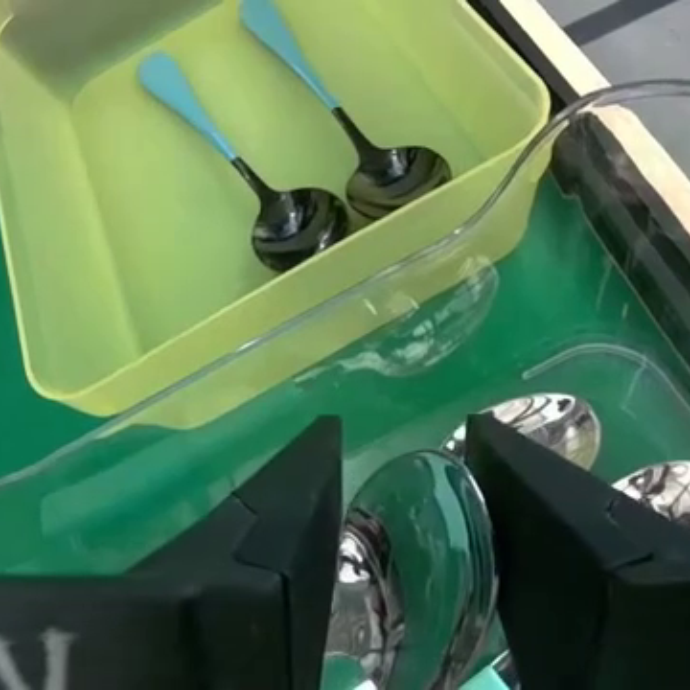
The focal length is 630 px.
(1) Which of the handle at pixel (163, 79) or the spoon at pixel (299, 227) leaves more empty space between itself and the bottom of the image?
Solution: the handle
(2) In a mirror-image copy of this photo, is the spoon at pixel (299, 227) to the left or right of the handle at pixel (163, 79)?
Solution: left
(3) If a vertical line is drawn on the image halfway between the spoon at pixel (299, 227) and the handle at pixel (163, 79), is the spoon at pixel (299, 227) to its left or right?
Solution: right
